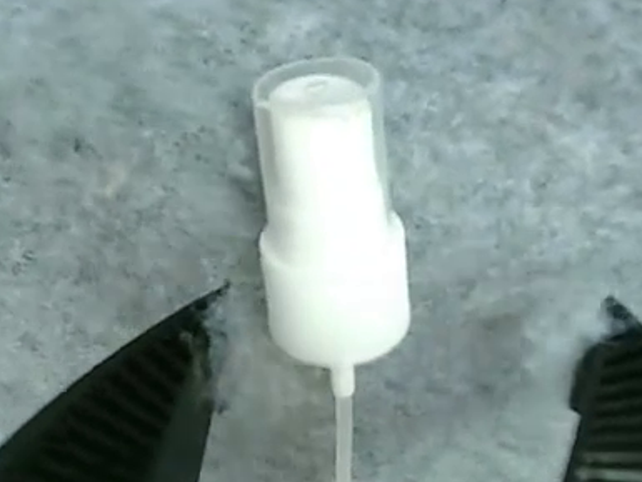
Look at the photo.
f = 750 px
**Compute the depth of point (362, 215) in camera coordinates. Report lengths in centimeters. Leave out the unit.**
12.0

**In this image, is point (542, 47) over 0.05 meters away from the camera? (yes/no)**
Yes

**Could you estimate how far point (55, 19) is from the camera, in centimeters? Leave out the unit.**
11.2

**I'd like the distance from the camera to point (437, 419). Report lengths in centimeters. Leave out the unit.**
15.8

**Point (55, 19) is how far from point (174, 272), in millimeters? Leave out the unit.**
51

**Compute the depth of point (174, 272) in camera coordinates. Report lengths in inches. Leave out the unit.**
5.5

